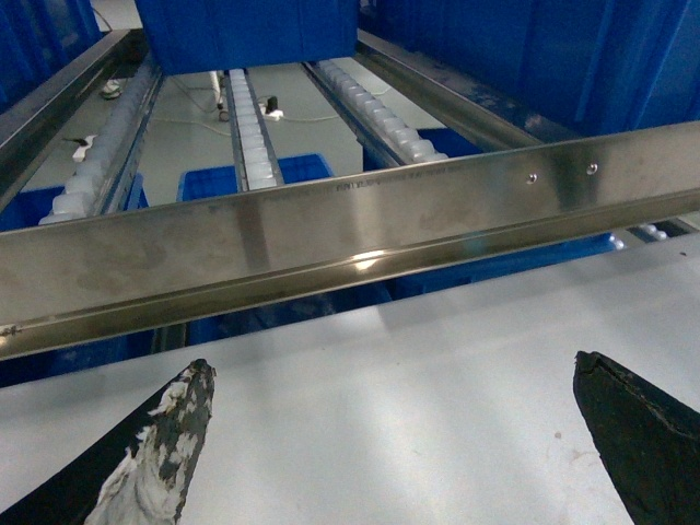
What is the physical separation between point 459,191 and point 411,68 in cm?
31.9

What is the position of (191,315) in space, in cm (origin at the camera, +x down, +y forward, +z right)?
(3.1, 32.2, -12.1)

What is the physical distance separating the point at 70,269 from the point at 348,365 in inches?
8.85

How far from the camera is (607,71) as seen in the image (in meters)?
0.352

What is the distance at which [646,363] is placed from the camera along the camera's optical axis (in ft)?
1.323

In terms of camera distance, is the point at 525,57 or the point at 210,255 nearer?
the point at 210,255

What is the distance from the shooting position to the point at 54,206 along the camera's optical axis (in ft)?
1.095

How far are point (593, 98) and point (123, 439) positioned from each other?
1.382 feet

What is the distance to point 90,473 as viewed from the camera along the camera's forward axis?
0.213 ft

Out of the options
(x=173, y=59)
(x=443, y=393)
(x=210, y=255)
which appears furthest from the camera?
(x=173, y=59)

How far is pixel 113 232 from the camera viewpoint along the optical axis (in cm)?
26.5

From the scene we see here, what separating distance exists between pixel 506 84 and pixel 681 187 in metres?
0.206

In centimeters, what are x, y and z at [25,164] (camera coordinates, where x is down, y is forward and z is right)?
(-10.6, 43.3, -32.6)

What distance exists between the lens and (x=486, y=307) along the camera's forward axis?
44.4cm

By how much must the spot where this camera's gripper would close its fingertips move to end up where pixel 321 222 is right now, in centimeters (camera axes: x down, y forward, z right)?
(-5.7, 20.8, -3.5)

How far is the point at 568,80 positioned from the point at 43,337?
46.5cm

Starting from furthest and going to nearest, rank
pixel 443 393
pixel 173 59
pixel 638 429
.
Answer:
pixel 173 59 → pixel 443 393 → pixel 638 429

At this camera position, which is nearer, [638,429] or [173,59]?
[638,429]

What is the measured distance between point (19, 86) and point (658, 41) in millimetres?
676

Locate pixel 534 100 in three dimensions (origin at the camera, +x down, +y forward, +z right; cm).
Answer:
(-17.6, 44.6, 17.9)

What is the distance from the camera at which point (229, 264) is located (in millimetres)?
306

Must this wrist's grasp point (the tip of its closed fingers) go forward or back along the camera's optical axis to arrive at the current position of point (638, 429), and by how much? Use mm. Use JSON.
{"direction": "back", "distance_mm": 20}

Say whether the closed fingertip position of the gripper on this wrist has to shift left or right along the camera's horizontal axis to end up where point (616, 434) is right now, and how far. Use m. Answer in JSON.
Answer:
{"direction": "right", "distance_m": 0.042}

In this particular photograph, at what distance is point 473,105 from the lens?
0.443 metres

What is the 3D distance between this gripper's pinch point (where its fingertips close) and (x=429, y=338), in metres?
0.323

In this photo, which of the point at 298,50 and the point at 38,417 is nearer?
the point at 38,417

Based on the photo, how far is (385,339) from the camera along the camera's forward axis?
16.27 inches
